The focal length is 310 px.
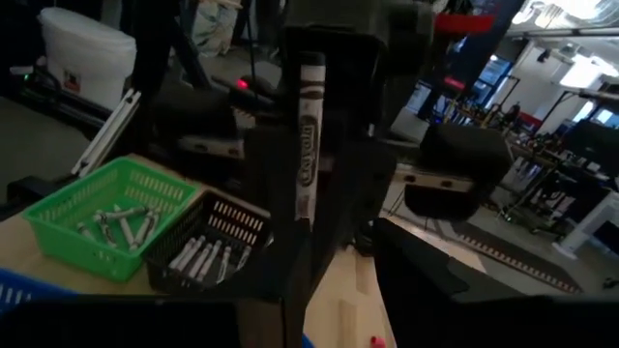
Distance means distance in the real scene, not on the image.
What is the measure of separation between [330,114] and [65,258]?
1.084 feet

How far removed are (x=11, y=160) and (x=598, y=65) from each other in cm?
591.2

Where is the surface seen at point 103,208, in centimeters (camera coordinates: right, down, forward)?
(-27.0, 4.2, 40.3)

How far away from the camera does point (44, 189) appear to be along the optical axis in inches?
15.08

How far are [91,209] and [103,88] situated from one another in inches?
71.06

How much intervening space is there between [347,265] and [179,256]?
0.265 metres

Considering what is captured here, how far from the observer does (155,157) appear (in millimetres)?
539

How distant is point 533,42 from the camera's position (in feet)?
13.820

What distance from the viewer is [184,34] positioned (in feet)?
1.501

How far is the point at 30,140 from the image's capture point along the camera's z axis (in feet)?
5.402

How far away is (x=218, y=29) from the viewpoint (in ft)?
12.713

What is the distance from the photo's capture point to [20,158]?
1.524 meters

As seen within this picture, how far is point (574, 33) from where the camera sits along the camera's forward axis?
3.825 m

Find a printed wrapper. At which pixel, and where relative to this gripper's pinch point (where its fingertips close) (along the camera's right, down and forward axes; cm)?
(308, 136), offset (-1.2, -3.3, 0.8)

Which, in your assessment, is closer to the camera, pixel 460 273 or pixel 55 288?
pixel 460 273

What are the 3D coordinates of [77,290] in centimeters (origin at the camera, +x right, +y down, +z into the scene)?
(-23.3, 11.4, 30.8)

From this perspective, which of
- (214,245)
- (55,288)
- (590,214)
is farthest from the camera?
(590,214)

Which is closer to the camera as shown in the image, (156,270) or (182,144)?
(182,144)
